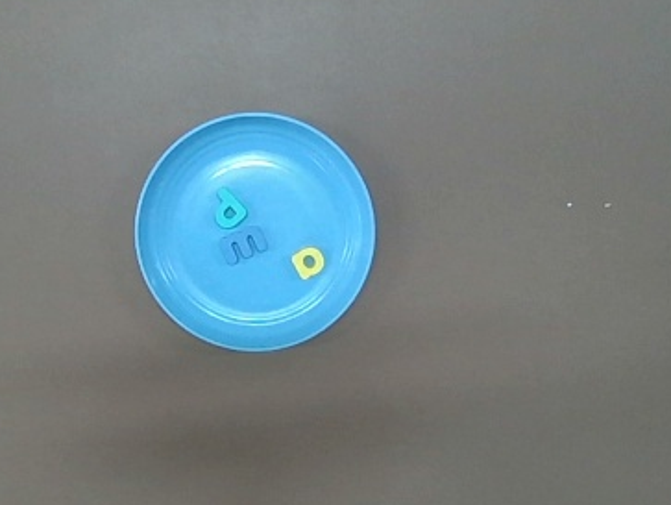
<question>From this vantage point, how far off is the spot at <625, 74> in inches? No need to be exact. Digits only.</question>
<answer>25</answer>
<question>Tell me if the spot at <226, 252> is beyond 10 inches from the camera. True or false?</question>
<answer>True</answer>
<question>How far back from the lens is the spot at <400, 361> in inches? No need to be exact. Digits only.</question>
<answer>25</answer>
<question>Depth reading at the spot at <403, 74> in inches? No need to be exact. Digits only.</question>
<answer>24</answer>
